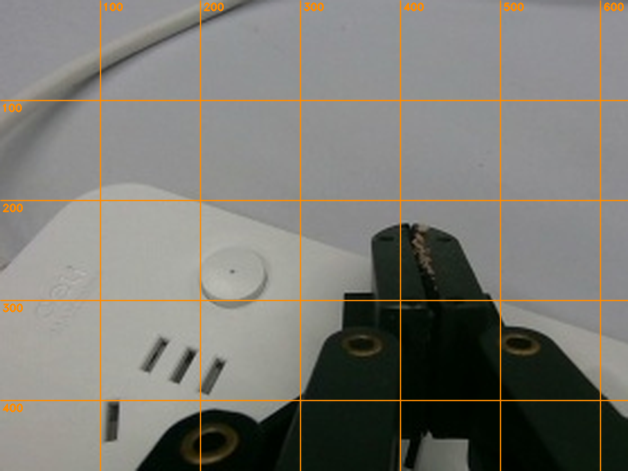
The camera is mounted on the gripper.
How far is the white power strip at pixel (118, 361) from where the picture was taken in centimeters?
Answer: 9.7 centimetres
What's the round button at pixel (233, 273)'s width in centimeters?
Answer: 1.5 centimetres
